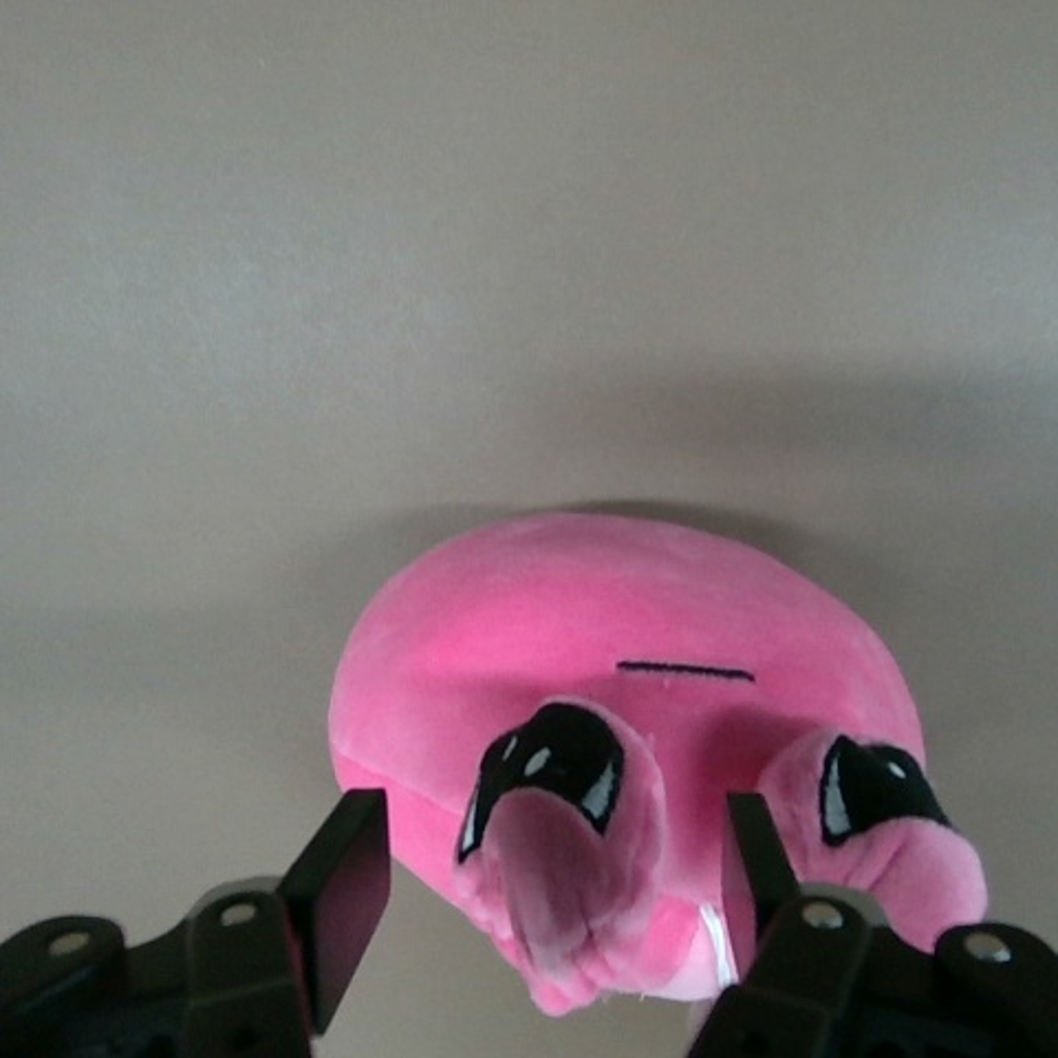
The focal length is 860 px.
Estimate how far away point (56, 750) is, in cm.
34.8
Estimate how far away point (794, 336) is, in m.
0.327
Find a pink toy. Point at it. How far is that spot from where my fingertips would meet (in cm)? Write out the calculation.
Where the fingertips would meet: pixel (552, 861), depth: about 16.4 cm
Pink toy: pixel (578, 765), depth: about 17.3 cm
Ahead = object depth - fingertip depth = 17.3 - 16.4 = 0.9 cm
Right of the fingertips: about 0.5 cm
Down from the fingertips: about -1.6 cm
Total distance = sqrt(ahead^2 + right^2 + down^2) = sqrt(0.9^2 + 0.5^2 + (-1.6)^2) = 1.9 cm
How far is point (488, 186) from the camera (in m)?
0.310
